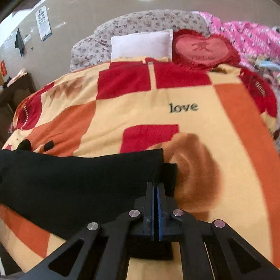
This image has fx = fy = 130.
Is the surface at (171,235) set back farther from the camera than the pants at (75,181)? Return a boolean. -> False
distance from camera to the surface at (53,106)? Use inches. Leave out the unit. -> 13.3
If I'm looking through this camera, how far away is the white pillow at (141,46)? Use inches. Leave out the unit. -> 25.8
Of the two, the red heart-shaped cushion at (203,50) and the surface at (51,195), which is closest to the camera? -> surface at (51,195)
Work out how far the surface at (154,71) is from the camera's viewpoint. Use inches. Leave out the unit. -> 10.9
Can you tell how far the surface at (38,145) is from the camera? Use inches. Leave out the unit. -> 9.8
